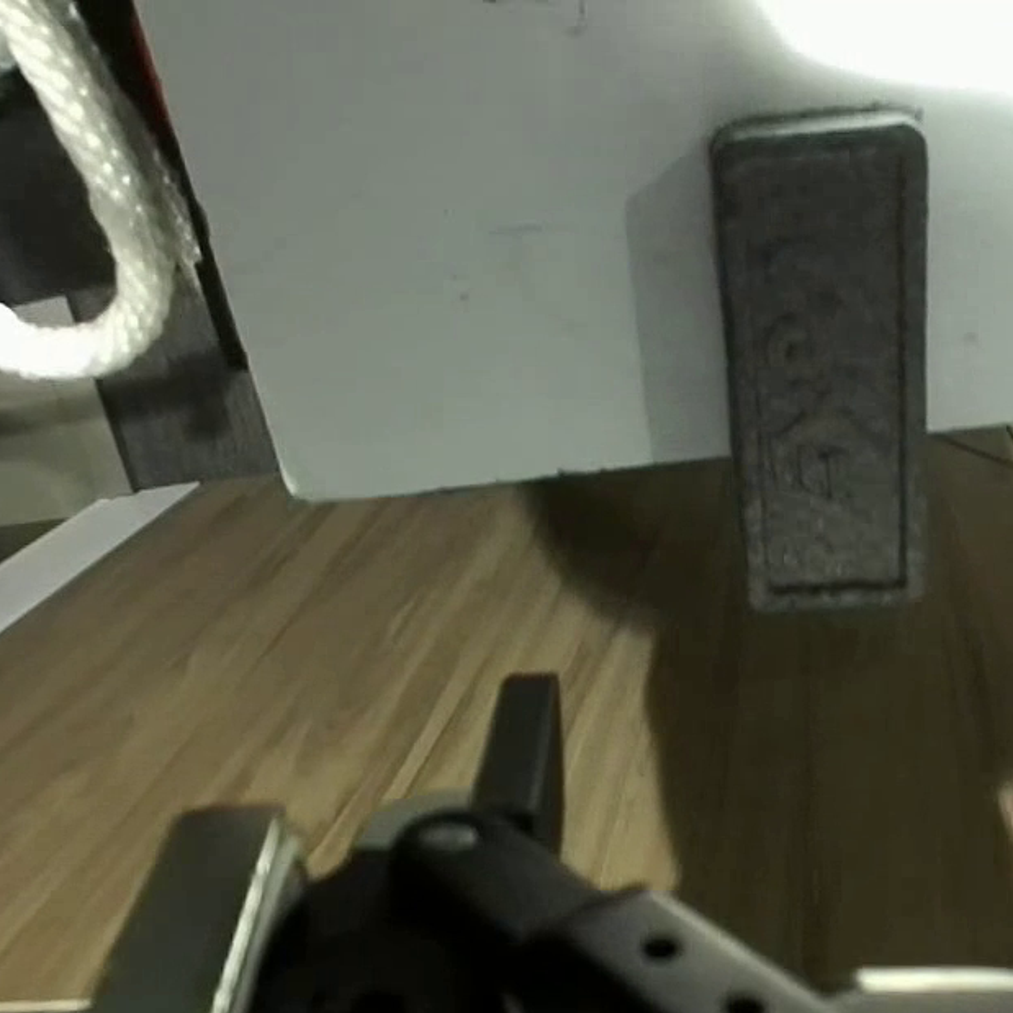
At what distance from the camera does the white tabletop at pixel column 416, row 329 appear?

It's about 33.7 cm away.

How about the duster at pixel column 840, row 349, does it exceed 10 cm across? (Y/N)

N

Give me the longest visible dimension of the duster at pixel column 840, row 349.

I'd say 13.0 cm.

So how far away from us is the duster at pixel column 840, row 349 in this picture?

The duster at pixel column 840, row 349 sits about 30.4 cm away.

